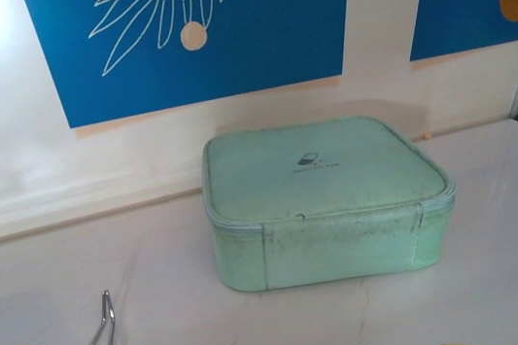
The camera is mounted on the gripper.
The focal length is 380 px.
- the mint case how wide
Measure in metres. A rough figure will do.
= 0.25
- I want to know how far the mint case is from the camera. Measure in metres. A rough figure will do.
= 0.38
